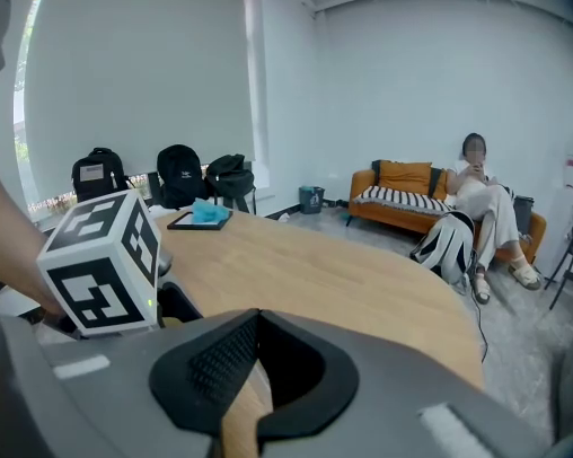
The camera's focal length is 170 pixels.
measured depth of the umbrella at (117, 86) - not in view
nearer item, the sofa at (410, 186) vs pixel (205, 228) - pixel (205, 228)
